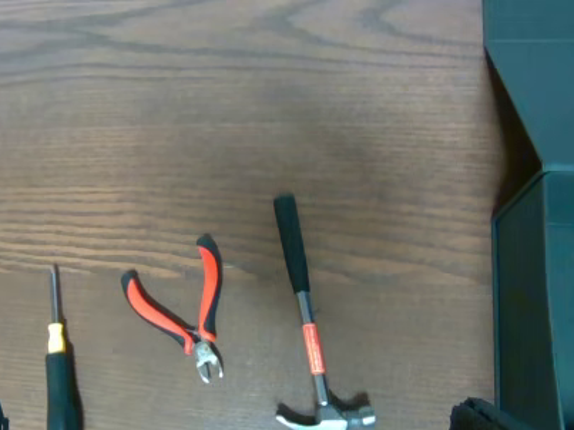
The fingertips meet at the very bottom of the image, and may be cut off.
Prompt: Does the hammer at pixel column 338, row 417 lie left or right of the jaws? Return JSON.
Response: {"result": "right"}

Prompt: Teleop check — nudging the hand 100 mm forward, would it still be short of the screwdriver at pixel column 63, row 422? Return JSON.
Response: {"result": true}

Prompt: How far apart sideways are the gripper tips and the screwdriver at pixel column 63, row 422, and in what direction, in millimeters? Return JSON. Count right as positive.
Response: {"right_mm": -121}

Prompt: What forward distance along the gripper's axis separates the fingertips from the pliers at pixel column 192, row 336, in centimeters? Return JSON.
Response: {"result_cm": 21.6}

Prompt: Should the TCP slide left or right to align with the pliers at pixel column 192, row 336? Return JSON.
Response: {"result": "left"}

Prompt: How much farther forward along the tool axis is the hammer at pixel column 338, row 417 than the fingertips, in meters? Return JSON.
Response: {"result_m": 0.161}

